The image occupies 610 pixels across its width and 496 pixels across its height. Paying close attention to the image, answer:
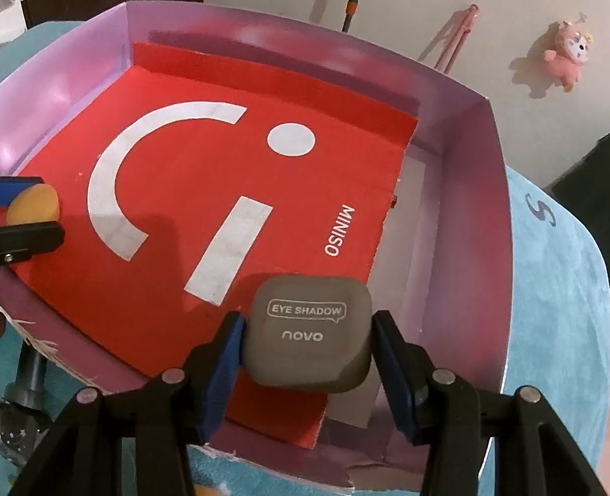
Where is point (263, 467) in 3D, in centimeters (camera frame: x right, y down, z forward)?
(-1.4, 7.3, 8.3)

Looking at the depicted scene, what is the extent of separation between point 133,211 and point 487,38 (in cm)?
116.3

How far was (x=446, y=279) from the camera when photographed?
15.0 cm

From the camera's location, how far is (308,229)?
0.168 m

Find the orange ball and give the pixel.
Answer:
(33, 203)

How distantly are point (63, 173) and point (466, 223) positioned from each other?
0.846 ft

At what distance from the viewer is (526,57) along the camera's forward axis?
70.9 centimetres

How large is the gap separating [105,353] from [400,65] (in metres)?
0.237

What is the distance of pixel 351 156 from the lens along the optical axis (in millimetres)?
195

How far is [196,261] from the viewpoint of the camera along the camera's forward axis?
15.1cm

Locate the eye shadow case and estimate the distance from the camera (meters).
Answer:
[309, 333], 0.109 meters

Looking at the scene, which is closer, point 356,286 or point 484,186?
point 356,286

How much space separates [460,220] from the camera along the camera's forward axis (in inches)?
6.26

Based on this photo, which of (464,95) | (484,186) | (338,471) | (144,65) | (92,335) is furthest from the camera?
(144,65)

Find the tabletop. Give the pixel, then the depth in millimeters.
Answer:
[552, 273], 191 millimeters

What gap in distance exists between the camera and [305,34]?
172 mm

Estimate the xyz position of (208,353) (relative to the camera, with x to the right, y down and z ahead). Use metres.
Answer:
(-0.030, 0.033, 0.087)

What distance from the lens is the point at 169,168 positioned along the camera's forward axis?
175 millimetres

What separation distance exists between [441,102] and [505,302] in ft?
0.487

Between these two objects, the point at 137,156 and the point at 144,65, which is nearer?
the point at 137,156
